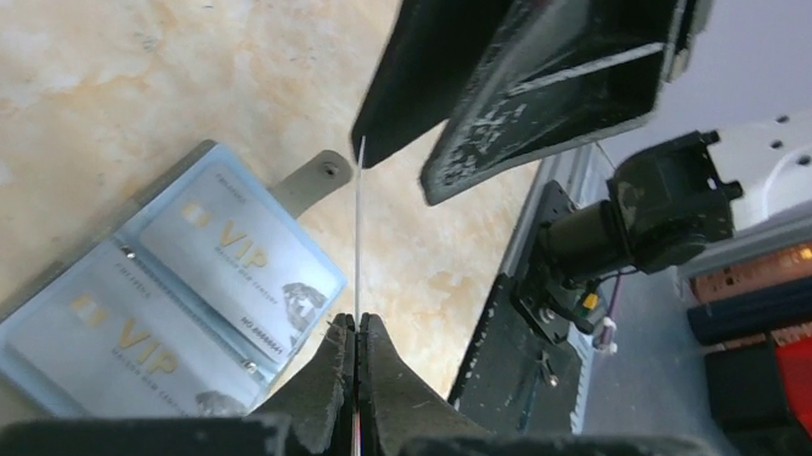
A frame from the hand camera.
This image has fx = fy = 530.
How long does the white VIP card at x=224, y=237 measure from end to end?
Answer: 89 millimetres.
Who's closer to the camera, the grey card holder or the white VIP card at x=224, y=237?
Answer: The grey card holder.
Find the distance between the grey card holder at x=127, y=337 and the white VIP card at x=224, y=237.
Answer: 64 millimetres.
